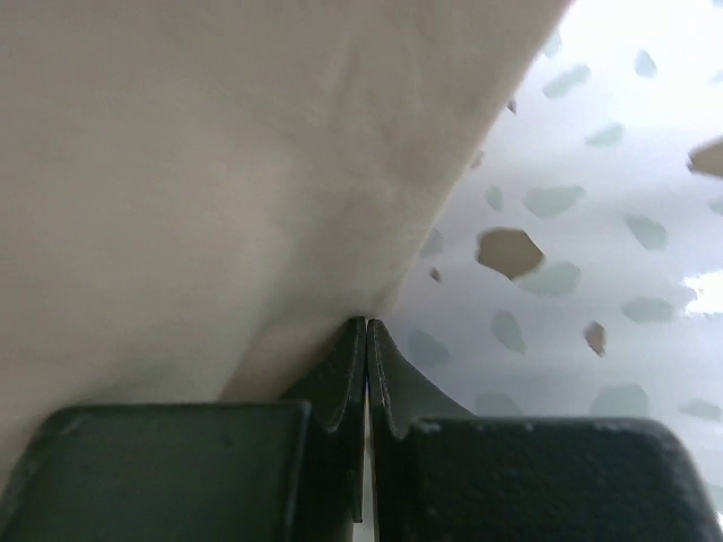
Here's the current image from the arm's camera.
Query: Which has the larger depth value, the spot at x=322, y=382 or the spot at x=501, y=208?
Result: spot at x=501, y=208
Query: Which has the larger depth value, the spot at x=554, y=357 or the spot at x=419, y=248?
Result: spot at x=419, y=248
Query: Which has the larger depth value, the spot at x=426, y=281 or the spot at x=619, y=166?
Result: spot at x=426, y=281
